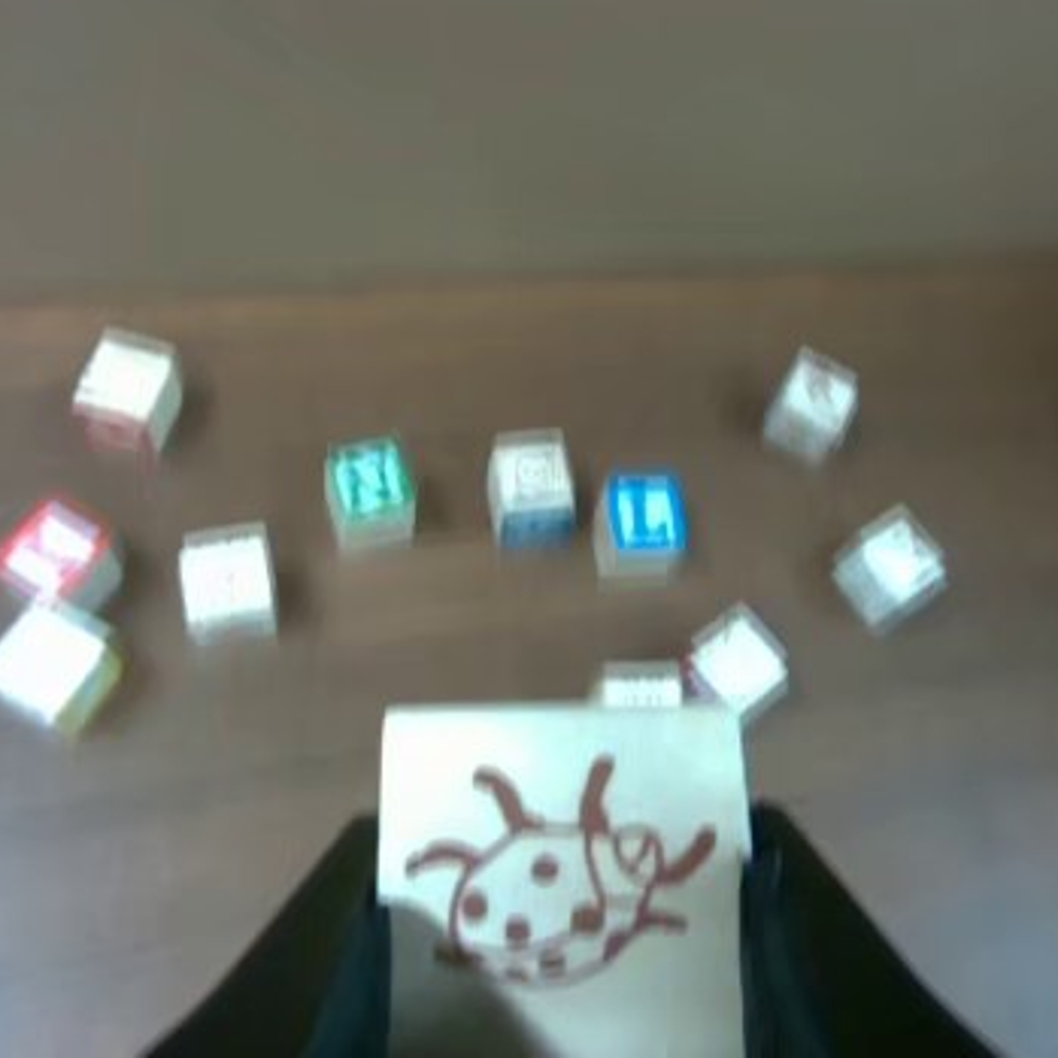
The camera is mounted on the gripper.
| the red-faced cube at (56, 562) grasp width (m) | 0.040 |
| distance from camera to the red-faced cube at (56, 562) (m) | 0.354 |
